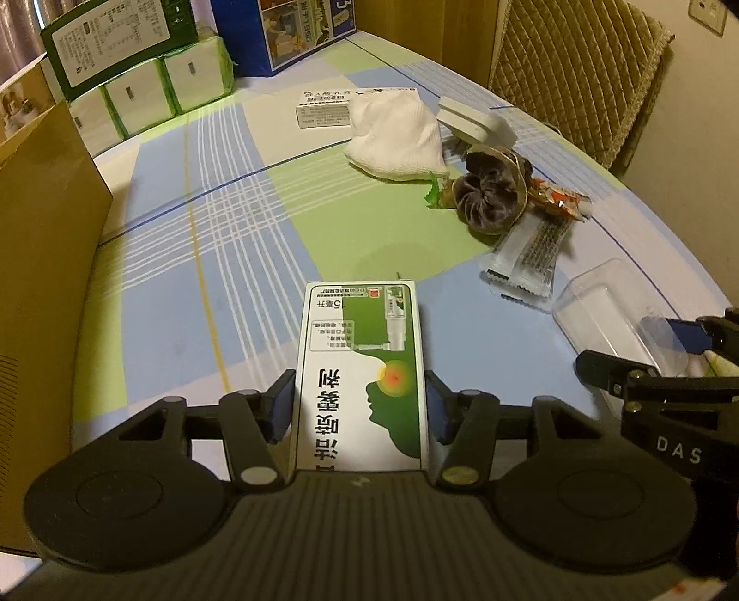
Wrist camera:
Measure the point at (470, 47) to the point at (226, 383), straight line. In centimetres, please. ~101.7 cm.
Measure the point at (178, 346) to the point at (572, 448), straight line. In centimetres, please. ~20.9 cm.
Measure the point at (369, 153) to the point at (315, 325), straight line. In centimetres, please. ~16.9 cm.
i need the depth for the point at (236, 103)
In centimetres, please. ~38.5 cm.
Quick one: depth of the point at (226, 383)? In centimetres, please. ~17.9 cm.
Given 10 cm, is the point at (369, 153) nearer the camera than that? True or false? False.
